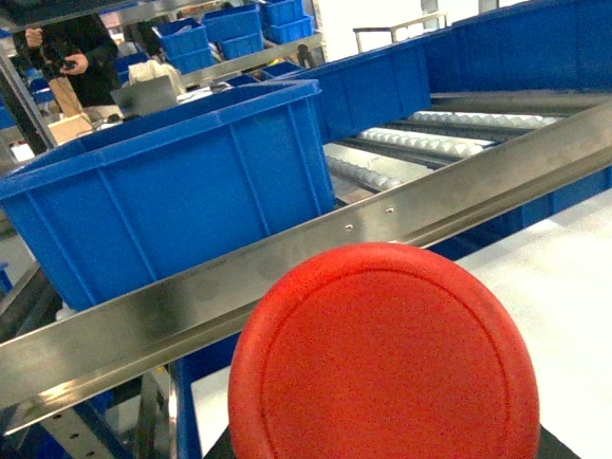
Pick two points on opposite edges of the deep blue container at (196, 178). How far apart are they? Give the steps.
Real span ≈ 32.6 cm
Endpoints: (27, 246), (318, 131)
Apparent span = √((318 - 27)² + (246 - 131)²) = 313 px
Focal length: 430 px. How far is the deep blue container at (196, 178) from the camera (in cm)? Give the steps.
Distance = focal length × real span / apparent span = 430 × 32.6 / 313 = 44.8 cm
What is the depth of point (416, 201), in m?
0.546
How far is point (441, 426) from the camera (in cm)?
5.6
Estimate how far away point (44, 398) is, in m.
0.476
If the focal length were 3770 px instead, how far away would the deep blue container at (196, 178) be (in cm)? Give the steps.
Distance = focal length × real span / apparent span = 3770 × 32.6 / 313 = 392.7 cm
